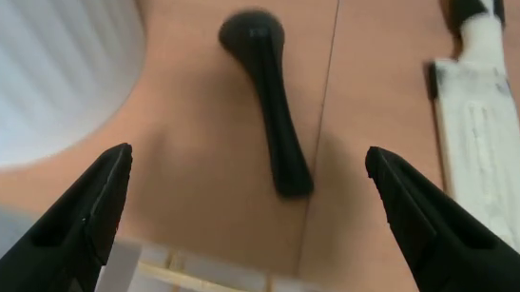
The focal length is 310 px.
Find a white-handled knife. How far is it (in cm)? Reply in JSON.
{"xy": [481, 144], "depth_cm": 16.7}
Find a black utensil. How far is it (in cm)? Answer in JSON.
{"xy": [268, 105], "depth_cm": 18.4}
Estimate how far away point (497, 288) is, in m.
0.06
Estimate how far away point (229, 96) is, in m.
0.20
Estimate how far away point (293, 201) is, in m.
0.17
